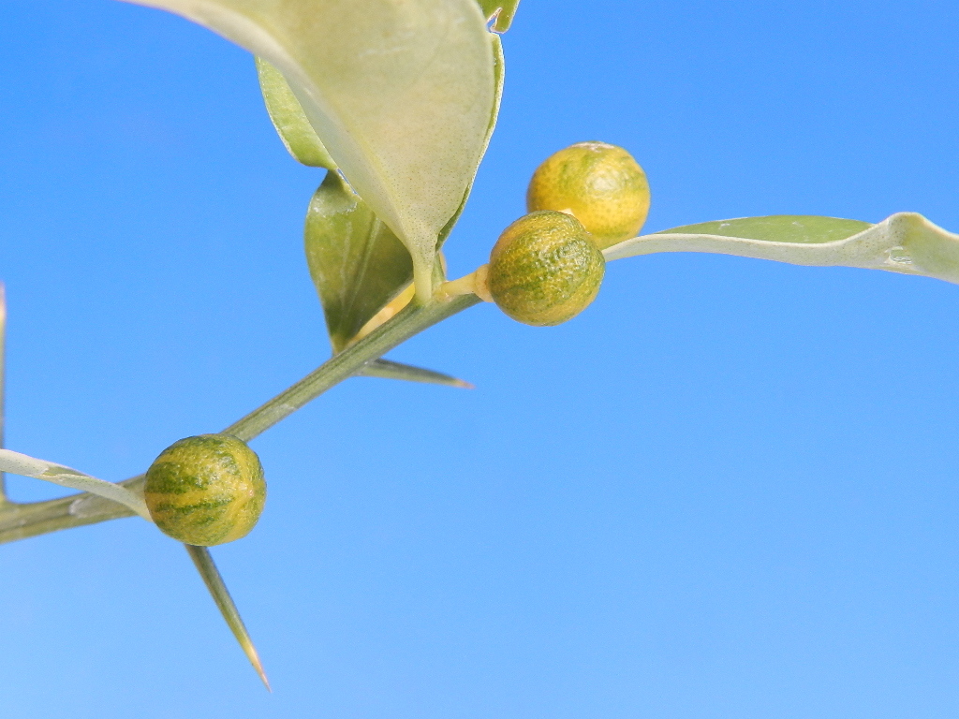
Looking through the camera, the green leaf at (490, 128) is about 17.8 cm away.
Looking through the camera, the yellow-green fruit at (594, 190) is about 19.4 cm away.
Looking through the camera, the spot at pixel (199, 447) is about 16.9 cm away.
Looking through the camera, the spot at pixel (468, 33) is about 15.4 cm away.
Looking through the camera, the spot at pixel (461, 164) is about 17.0 cm away.
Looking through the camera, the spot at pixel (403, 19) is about 15.2 cm away.
